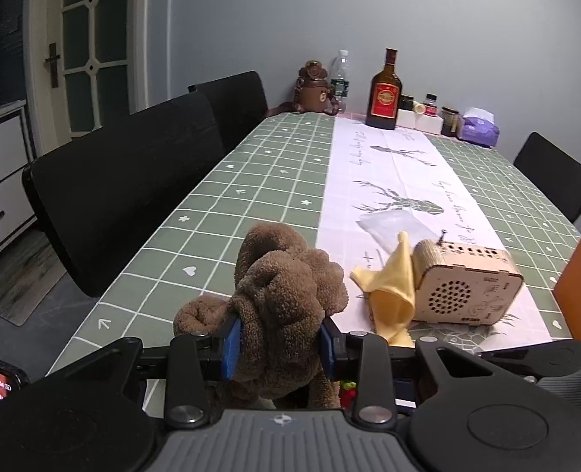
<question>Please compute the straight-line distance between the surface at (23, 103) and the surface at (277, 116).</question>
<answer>142.7 cm</answer>
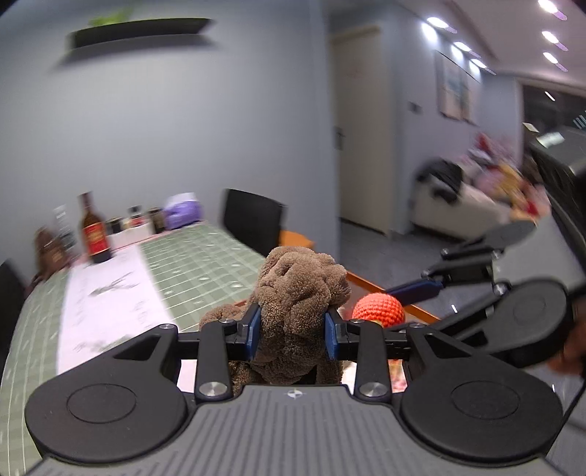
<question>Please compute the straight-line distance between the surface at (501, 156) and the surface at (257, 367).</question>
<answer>462.0 cm</answer>
